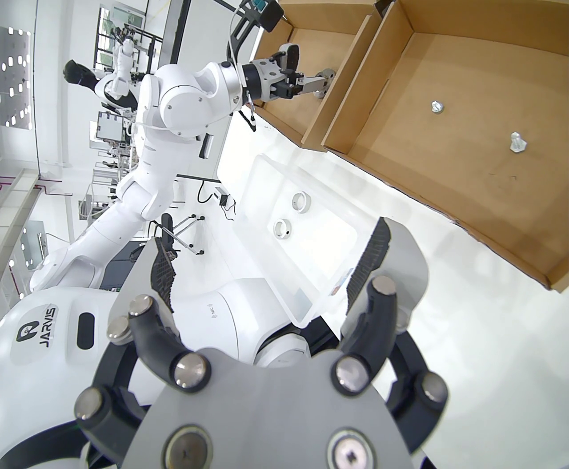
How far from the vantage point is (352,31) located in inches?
14.33

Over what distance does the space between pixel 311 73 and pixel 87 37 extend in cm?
610.3

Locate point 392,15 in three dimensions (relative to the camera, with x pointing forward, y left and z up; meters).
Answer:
(0.260, -0.166, 0.290)

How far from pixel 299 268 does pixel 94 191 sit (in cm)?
628.4

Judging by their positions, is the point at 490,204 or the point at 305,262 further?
the point at 305,262

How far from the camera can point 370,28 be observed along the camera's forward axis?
0.291 meters

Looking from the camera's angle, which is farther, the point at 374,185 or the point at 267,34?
the point at 267,34

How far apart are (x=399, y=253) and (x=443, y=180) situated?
0.883 ft

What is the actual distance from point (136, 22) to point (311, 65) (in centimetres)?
595.5

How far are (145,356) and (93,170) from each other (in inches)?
267.34

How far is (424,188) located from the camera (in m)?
0.286

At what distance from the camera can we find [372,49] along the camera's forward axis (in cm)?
28.1

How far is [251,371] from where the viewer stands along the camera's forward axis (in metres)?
0.059

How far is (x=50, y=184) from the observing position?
4929 millimetres

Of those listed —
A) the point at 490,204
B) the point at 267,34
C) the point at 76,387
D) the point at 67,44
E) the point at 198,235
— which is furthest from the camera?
the point at 67,44

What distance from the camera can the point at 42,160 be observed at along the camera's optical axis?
15.198ft

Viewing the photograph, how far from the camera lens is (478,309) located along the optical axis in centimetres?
23.6

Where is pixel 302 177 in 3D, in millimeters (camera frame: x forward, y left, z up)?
(479, -66, 114)

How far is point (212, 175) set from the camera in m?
1.088

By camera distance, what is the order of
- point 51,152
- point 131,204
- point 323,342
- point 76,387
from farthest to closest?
point 51,152 → point 323,342 → point 131,204 → point 76,387

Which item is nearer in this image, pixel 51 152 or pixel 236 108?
pixel 236 108

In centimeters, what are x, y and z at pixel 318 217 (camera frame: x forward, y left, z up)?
(43.8, -9.4, 2.1)

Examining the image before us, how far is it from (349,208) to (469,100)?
0.719 ft
